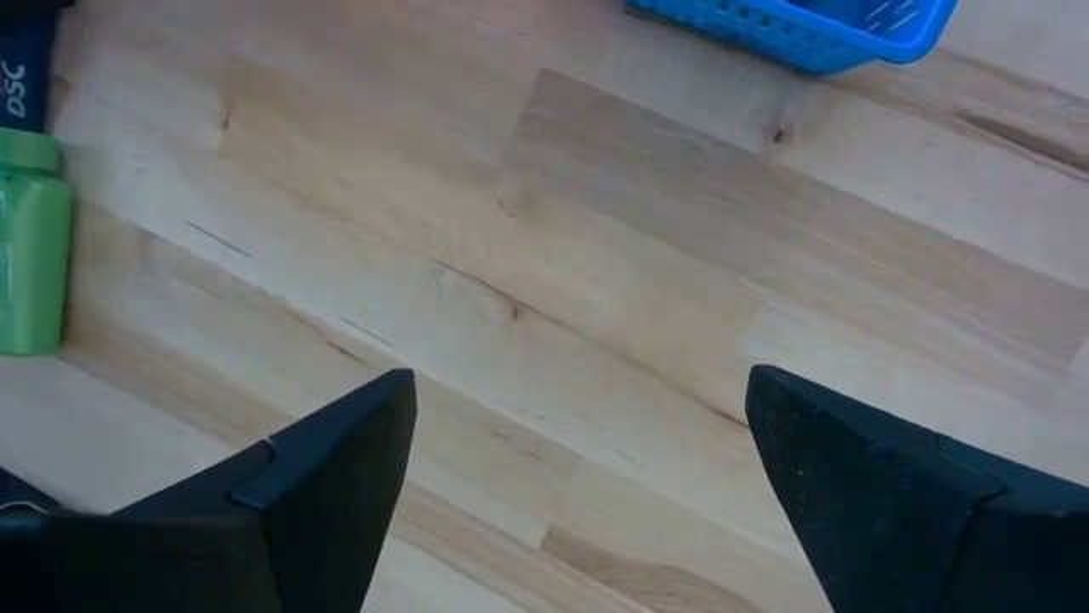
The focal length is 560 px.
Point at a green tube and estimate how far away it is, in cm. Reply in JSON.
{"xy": [31, 239], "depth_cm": 24.3}
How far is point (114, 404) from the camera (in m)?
0.26
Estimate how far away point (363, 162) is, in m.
0.23
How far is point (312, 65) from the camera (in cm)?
23.7
